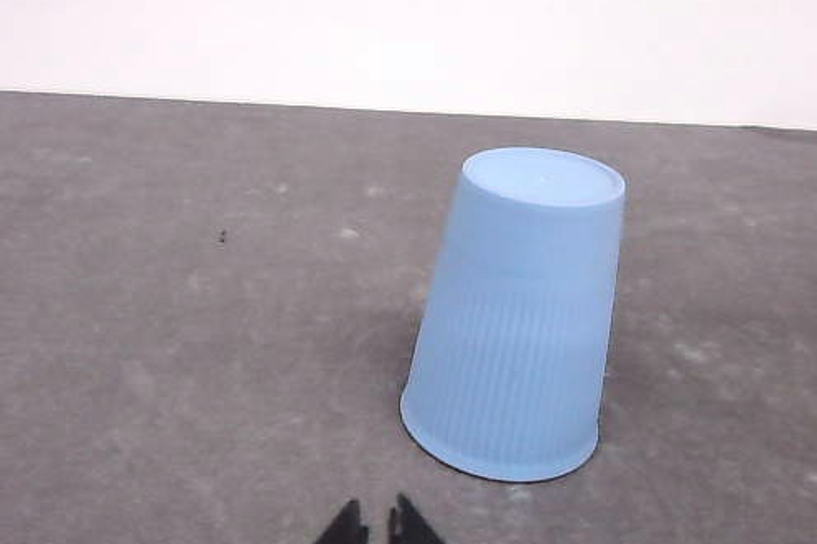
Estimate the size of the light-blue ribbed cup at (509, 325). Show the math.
Actual size ≈ 12.5 cm
Endpoints: (492, 479), (530, 148)
Size in pixels = √((530 − 492)² + (479 − 148)²) = 333 px
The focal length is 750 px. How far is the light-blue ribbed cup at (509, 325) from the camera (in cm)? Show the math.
Depth = focal length × actual size ÷ size in pixels = 750 × 12.5 ÷ 333 = 28.2 cm
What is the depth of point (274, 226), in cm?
47.3
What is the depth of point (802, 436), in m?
0.33
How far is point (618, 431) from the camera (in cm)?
32.2
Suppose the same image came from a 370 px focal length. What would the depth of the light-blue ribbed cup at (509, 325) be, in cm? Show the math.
Depth = focal length × actual size ÷ size in pixels = 370 × 12.5 ÷ 333 = 13.9 cm
